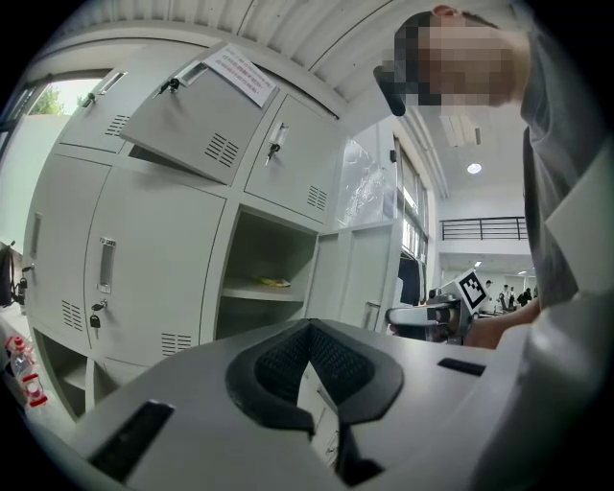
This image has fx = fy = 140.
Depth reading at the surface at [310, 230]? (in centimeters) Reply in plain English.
43.5 cm or so.
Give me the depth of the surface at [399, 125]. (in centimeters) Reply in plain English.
Maybe 253.3 cm.
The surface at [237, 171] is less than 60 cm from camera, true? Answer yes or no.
yes
